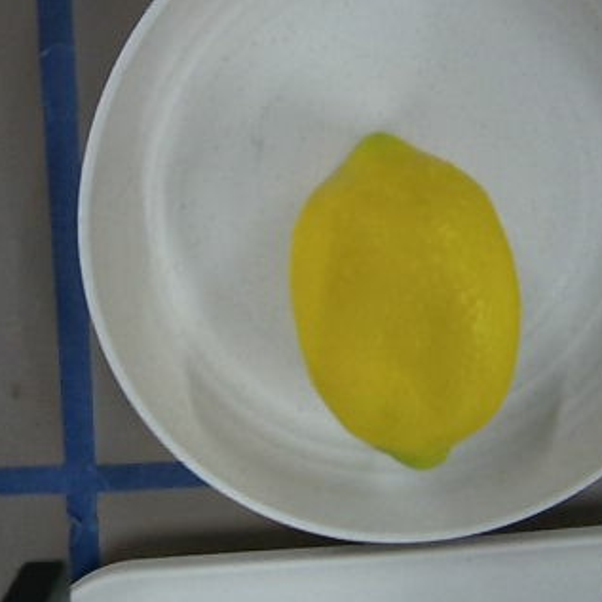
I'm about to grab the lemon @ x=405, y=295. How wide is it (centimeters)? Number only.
6.3
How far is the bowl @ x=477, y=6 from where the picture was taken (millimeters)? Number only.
258
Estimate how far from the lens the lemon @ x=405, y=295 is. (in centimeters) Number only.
22.7
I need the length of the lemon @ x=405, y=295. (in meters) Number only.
0.091
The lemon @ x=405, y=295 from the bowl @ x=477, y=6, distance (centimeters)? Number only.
9.2
